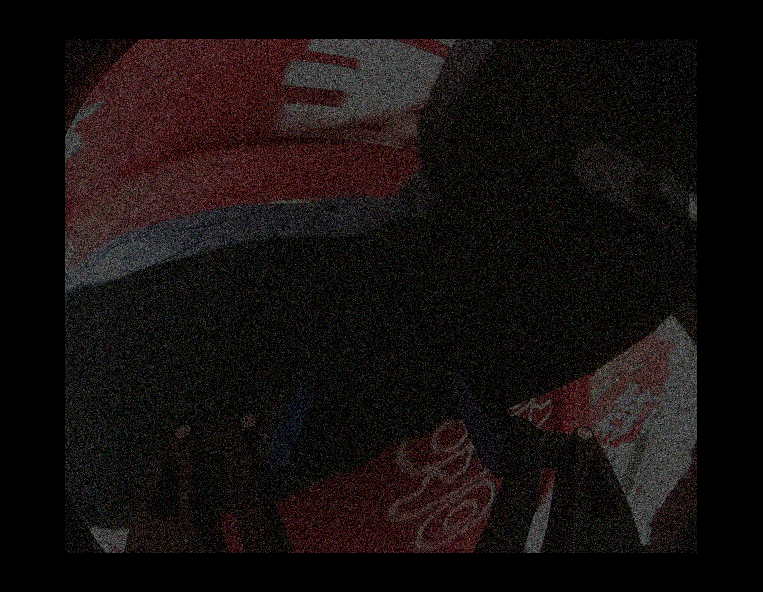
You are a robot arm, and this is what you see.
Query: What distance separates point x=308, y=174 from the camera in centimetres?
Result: Approximately 19.7 cm.
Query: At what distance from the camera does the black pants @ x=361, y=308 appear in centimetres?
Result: Approximately 15.4 cm.
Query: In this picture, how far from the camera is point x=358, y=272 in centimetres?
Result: Approximately 16.5 cm.
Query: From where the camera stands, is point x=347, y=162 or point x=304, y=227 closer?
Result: Point x=304, y=227.
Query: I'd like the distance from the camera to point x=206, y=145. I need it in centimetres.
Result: Approximately 15.4 cm.
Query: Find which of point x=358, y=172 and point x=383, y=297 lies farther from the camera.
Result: Point x=358, y=172.
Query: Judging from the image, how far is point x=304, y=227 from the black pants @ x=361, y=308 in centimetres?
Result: Approximately 7.7 cm.
